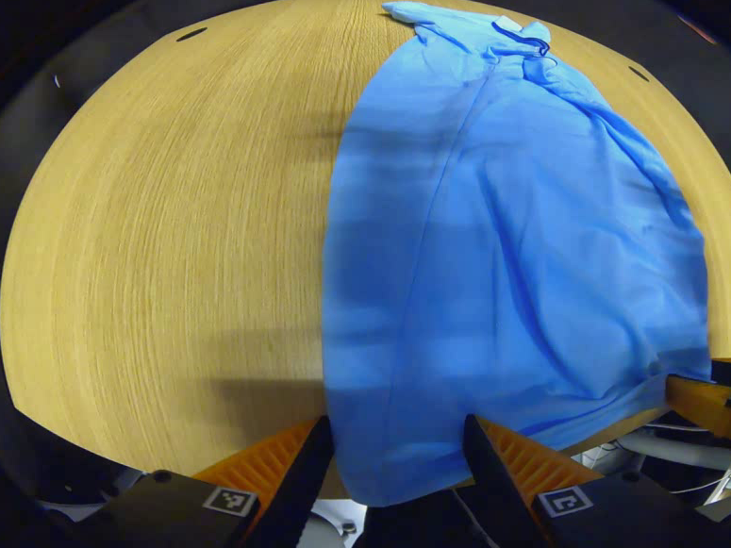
point (272, 441)-point (262, 329) closer to camera:
point (272, 441)
point (316, 417) camera range:
138 mm
more distant of point (290, 476) / point (154, 283):
point (154, 283)
depth at point (311, 309):
153 mm
point (290, 476) to point (311, 309) straight line:
92 mm
